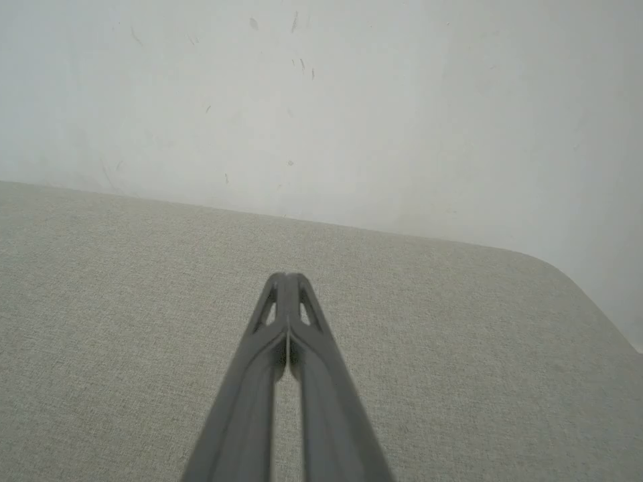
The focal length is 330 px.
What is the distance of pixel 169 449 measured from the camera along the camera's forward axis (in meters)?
0.197

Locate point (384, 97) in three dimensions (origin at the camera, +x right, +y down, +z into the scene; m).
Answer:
(0.099, -0.230, 0.554)

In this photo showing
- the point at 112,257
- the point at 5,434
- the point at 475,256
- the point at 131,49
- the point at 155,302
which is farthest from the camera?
the point at 131,49

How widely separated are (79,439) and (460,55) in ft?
2.086

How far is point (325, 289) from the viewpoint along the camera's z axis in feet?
1.150

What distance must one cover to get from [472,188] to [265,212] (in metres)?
0.387

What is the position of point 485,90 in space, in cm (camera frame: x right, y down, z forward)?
(25.0, -23.1, 53.9)

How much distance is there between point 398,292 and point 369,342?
87 mm

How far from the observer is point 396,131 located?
578 mm

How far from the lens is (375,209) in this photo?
65.0cm

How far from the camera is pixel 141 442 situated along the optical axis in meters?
0.198

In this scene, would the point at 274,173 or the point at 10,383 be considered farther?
the point at 274,173

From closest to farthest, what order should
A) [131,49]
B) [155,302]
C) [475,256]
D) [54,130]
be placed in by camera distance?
1. [155,302]
2. [475,256]
3. [131,49]
4. [54,130]

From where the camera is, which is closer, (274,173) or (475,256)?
(475,256)

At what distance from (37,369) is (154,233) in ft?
0.699

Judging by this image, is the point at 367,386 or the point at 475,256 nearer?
the point at 367,386

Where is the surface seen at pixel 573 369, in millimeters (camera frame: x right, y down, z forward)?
(235, 121, 312)

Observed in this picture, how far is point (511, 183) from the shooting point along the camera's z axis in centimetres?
60.5

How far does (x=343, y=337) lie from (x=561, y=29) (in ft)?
1.752

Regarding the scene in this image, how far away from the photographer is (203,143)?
2.016ft

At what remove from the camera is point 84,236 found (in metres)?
0.379

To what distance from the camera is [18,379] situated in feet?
0.708

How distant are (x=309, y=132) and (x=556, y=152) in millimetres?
410
